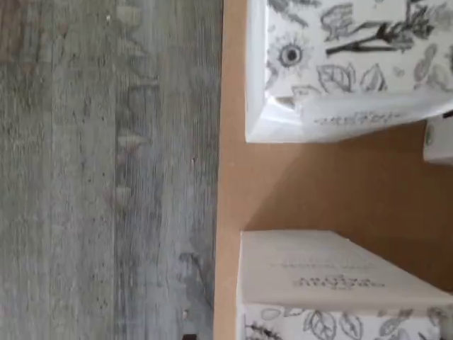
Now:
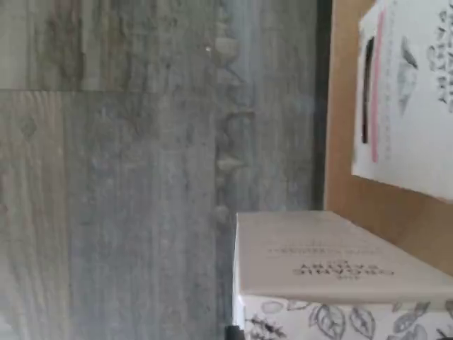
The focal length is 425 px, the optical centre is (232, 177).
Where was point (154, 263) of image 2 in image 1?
[45, 251]
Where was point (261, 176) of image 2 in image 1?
[166, 153]
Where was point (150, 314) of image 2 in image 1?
[39, 310]
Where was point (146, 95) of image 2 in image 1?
[40, 64]
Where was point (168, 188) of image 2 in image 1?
[62, 166]
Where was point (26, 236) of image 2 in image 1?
out of view
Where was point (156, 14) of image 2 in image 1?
out of view
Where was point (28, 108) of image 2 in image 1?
out of view
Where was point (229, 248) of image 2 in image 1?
[130, 233]
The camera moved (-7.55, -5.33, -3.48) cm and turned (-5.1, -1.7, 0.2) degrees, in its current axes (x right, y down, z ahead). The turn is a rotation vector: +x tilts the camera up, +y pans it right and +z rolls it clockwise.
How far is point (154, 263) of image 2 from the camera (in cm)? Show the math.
Match in image 1: (45, 251)
Lens distortion: small
With the camera's turn undone = (45, 251) rotated by (5.1, 1.7, -0.2) degrees = (62, 212)
Parallax in x = 62 - 154 = -92 px
Pixels from centre = 62 - 232 = -170 px
Depth = (focal length * move right - pixels from centre * move ahead) / parallax = (425 * (-7.55) - (-170) * (-3.48)) / (-92) = (-3208.75 - 591.6) / (-92) = -3800.35 / (-92) = 41.3 cm
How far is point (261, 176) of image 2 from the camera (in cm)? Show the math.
Match in image 1: (166, 153)
Lens distortion: small
With the camera's turn undone = (166, 153) rotated by (5.1, 1.7, -0.2) degrees = (178, 115)
Parallax in x = 178 - 261 = -83 px
Pixels from centre = 178 - 232 = -54 px
Depth = (focal length * move right - pixels from centre * move ahead) / parallax = (425 * (-7.55) - (-54) * (-3.48)) / (-83) = (-3208.75 - 187.92) / (-83) = -3396.67 / (-83) = 40.9 cm
